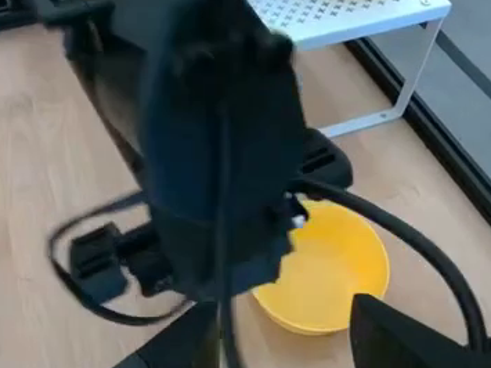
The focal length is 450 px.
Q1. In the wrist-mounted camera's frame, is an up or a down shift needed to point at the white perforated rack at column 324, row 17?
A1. up

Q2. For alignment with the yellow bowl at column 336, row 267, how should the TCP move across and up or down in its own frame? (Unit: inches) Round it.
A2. right: 3, down: 5

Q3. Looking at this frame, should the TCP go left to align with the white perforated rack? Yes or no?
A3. no

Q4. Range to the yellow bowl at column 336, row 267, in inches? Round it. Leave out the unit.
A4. 16

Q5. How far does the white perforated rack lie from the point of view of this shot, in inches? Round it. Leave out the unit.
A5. 15

